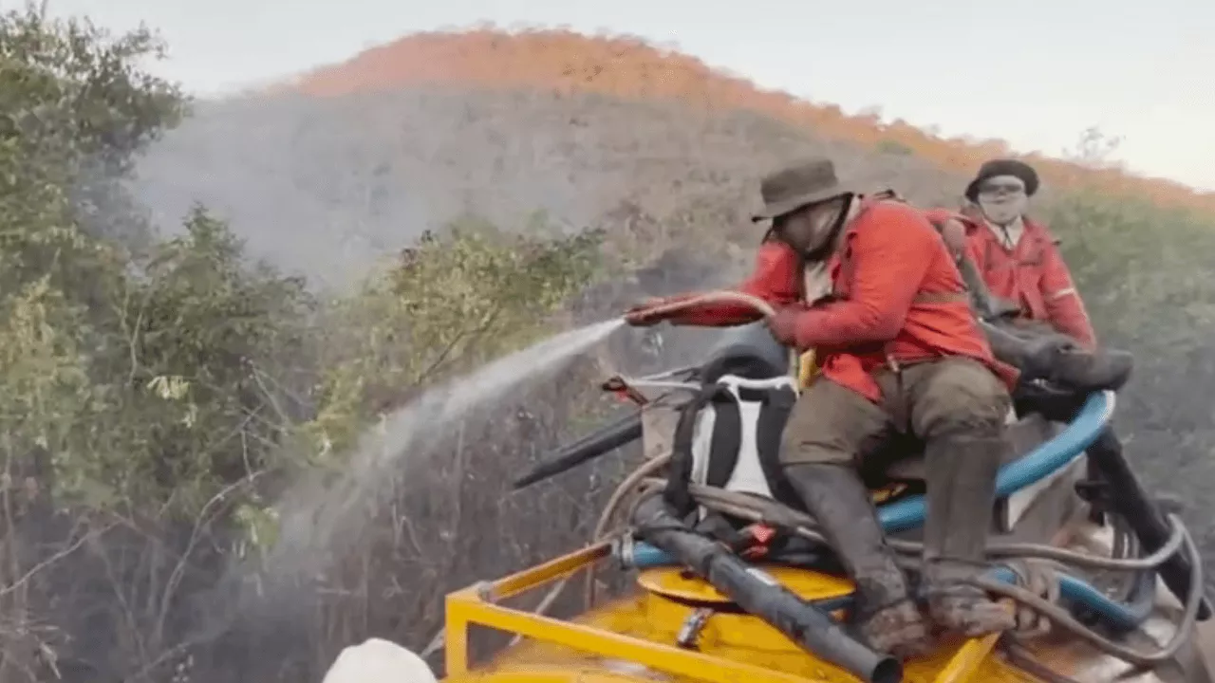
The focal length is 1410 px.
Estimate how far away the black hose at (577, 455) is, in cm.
256.4
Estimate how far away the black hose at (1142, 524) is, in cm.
243.2
